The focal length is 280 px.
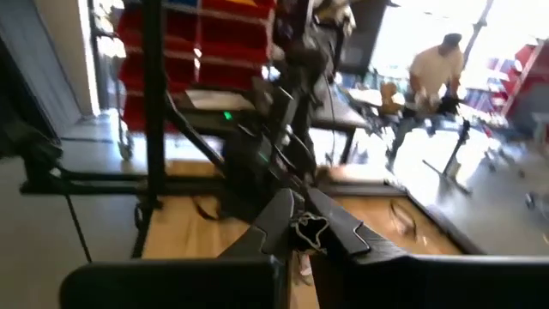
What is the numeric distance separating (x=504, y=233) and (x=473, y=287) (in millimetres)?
3219

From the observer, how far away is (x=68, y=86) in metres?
2.672

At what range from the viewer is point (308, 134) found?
2.146 ft

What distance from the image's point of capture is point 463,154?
127.77 inches

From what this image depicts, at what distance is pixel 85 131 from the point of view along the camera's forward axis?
2.692 meters

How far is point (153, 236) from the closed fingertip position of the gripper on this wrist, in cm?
55.0

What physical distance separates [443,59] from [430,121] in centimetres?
77.2

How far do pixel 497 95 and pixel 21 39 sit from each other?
515.1 centimetres

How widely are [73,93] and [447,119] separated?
146.86 inches

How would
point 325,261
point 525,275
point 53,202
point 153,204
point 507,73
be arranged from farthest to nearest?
point 507,73 → point 53,202 → point 153,204 → point 325,261 → point 525,275

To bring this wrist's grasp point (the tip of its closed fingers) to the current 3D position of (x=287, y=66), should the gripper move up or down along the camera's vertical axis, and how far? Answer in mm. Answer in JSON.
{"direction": "up", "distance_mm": 185}

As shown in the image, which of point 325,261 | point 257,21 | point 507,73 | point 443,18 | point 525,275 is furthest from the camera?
point 507,73

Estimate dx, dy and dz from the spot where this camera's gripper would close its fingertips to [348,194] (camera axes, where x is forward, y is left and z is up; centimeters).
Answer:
(71.0, -20.7, -9.8)

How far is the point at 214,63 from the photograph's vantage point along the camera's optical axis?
7.467 ft

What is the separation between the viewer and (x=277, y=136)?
18.68 inches

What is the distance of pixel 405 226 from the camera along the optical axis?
2.401 ft

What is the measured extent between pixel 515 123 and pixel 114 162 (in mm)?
4792

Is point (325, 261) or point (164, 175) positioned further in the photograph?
point (164, 175)

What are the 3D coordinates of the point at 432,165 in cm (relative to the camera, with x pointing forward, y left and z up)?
(344.0, -196.7, -12.8)

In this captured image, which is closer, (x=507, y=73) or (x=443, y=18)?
(x=443, y=18)

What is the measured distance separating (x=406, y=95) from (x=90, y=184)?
2.778 m

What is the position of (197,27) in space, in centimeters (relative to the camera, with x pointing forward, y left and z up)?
(223.4, 62.1, 102.4)

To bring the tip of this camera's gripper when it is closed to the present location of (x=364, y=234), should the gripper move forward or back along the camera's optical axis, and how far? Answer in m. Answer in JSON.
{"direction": "back", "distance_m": 0.040}

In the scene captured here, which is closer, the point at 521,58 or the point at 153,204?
the point at 153,204

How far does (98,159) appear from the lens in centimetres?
231.3

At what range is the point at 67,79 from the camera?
266.1 centimetres

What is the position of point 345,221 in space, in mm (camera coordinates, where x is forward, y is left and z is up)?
(77, -19, -18)
